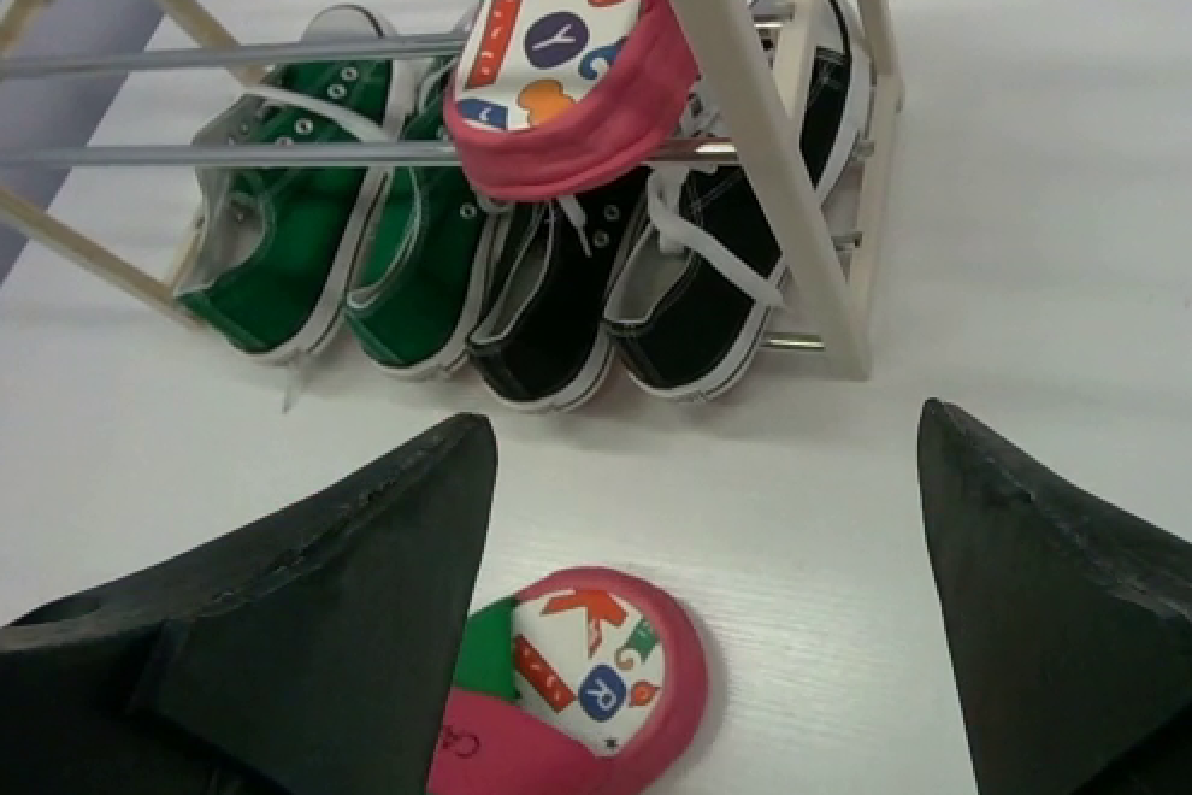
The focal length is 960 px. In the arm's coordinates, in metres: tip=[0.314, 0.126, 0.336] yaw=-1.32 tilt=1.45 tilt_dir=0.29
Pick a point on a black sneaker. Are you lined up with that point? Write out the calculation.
Black sneaker: pixel (697, 290)
Where the gripper would land if it went straight down: (928, 733)
Gap right in the picture ~ -0.074 m
Gap up in the picture ~ 0.175 m
Picture right, in the arm's axes = (cos(yaw), sin(yaw)) = (cos(-1.32), sin(-1.32)) = (0.248, -0.969)
Picture up, in the arm's axes = (-sin(yaw), cos(yaw)) = (0.969, 0.248)
Move = gap right * picture right + gap up * picture up = -0.074 * (0.248, -0.969) + 0.175 * (0.969, 0.248) = (0.151, 0.115) m
Goal = tip + move = (0.314, 0.126) + (0.151, 0.115) = (0.465, 0.241) m
Distance to move = sqrt(0.151**2 + 0.115**2) = 0.190 m
Lined up (within 0.02 m)? 0.190 >= 0.02, so no
